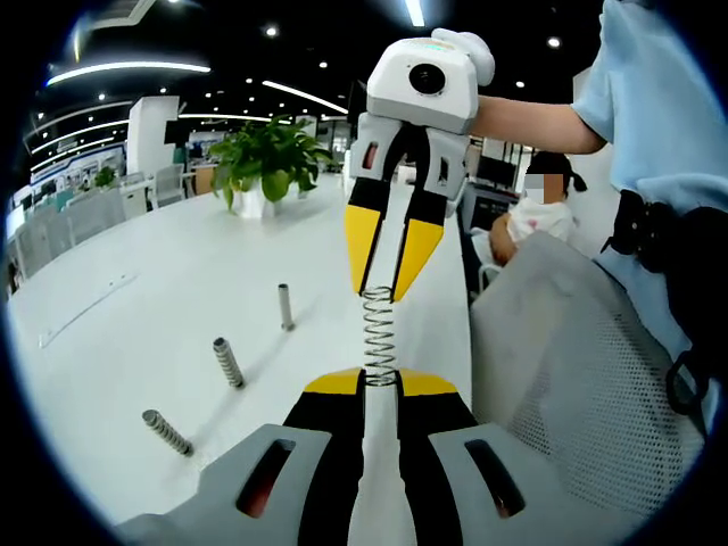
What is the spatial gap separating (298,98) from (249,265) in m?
6.254

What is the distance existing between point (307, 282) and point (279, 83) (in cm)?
566.5

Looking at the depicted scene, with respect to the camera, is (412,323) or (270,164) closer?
(412,323)

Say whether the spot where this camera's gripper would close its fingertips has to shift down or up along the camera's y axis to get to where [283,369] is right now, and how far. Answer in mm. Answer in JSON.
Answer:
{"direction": "down", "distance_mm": 44}

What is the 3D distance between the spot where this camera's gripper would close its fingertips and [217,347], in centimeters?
13.5

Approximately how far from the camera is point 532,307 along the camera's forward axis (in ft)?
0.744

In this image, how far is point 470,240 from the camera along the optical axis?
112.9 centimetres

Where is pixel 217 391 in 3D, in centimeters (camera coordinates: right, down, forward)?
(-14.5, 11.8, 16.6)

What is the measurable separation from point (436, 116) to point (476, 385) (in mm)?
266

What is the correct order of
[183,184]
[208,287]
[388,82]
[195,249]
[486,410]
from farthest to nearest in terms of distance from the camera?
[183,184] > [195,249] > [208,287] > [486,410] > [388,82]

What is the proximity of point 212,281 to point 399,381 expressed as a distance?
0.357 metres

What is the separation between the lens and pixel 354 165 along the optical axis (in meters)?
0.147

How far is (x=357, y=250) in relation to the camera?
0.132m

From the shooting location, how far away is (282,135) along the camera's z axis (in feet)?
1.717

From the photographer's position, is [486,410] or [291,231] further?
[291,231]

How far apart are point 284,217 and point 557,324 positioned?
0.682 meters

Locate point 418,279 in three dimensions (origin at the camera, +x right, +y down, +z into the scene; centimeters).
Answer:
(7.7, 2.4, 41.2)

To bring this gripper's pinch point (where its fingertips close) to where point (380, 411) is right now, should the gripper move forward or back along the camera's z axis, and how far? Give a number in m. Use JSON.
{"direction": "forward", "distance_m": 0.068}

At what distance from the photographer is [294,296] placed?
32.6cm

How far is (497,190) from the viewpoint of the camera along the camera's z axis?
2652 millimetres

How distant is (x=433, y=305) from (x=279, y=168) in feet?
1.634

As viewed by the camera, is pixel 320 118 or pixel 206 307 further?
pixel 320 118

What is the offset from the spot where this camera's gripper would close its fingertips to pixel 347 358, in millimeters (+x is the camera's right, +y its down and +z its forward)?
(-31, 39, 121)

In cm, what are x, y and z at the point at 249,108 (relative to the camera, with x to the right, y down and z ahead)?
(-315.7, -399.1, 458.0)

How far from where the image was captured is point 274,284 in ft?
1.130

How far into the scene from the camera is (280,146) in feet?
1.677

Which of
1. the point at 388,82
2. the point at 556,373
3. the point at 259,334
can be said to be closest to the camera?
the point at 388,82
